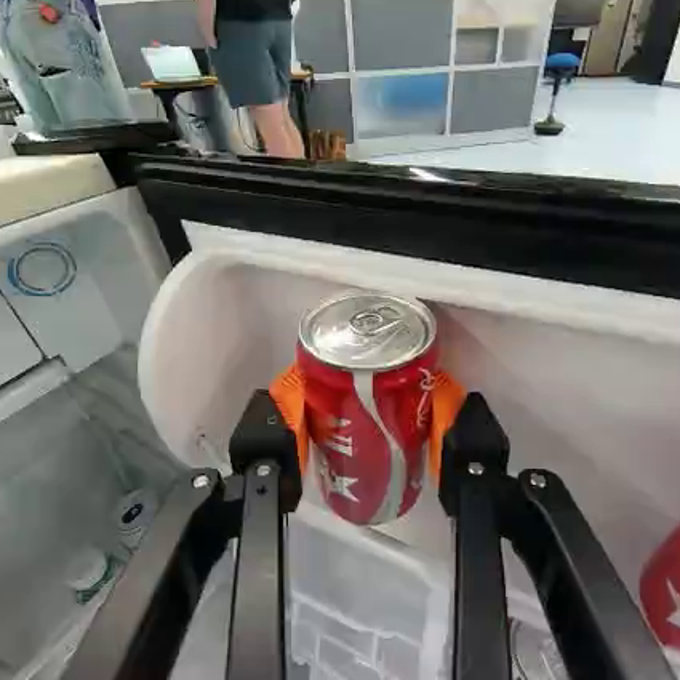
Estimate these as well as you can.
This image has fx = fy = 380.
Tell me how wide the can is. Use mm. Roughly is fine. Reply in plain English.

Width-wise, the can comes in at 47 millimeters.

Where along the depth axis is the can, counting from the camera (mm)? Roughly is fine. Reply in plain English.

In this image, the depth of the can is roughly 142 millimeters.

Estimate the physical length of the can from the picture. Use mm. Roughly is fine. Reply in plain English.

The physical length of the can comes to roughly 101 millimeters.

